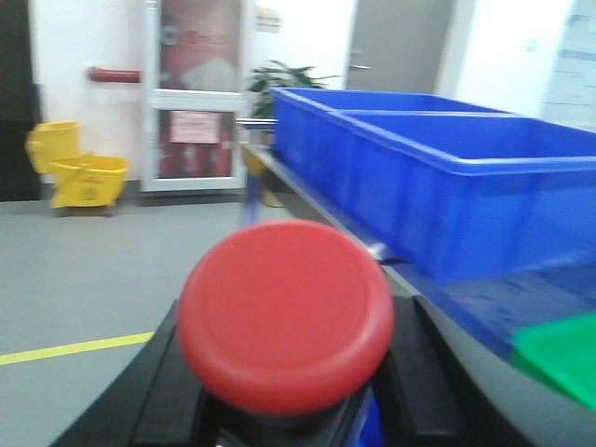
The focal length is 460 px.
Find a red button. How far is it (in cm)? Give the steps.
Pixel: (286, 316)
Edge pixels: (180, 337), (390, 298)
Span in pixels = sqrt((390 - 180)**2 + (337 - 298)**2) = 214 px
Actual span ~ 3.9 cm
Depth = focal length * actual span / span in pixels = 460 * 3.9 / 214 = 8.4 cm
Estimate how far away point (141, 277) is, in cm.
240.1
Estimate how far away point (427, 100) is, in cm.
126.2
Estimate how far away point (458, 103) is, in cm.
119.4
